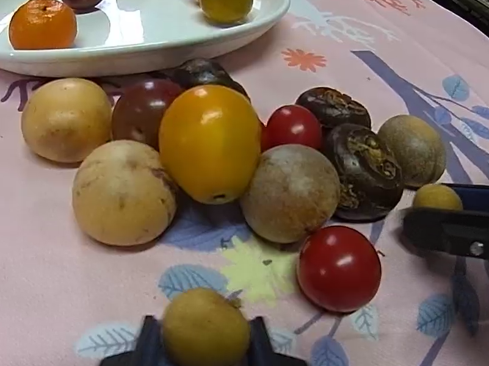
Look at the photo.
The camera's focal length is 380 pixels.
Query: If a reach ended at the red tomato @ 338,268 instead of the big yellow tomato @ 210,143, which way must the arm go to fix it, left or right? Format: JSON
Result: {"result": "left"}
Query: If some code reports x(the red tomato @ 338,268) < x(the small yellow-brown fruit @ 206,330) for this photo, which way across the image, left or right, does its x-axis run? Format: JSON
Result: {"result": "left"}
